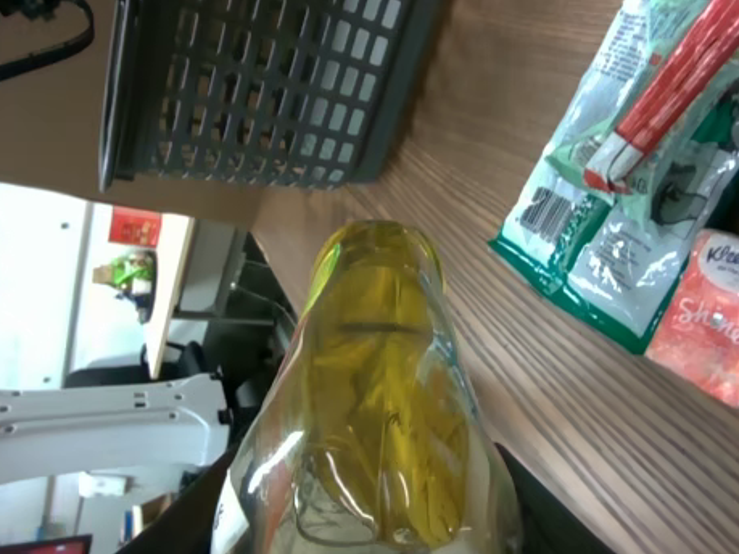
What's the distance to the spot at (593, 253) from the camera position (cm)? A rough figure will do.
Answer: 33 centimeters
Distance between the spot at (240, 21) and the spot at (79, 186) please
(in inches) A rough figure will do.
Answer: 21 inches
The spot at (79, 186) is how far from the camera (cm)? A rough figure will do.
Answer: 81 centimeters
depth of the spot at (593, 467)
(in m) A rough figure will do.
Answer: 0.33 meters
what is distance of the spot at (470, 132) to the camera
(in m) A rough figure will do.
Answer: 0.46 meters
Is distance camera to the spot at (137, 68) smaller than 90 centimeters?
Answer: yes
